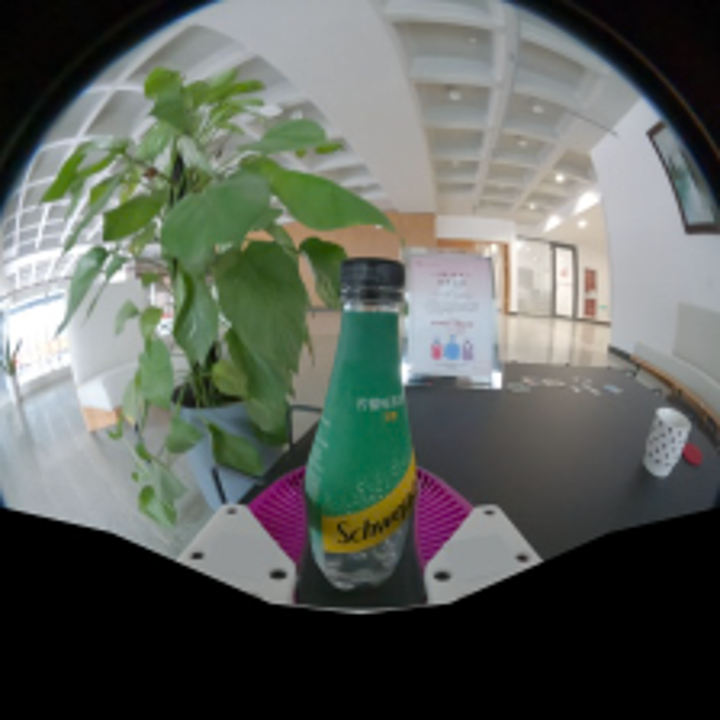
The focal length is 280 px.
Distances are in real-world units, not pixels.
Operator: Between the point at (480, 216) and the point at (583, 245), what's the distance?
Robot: 3.72 meters
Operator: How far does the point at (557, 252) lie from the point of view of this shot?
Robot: 6.59 meters
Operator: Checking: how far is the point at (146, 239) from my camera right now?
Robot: 0.36 meters
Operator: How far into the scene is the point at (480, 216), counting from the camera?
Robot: 6.80 meters
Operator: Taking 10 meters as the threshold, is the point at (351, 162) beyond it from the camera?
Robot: No
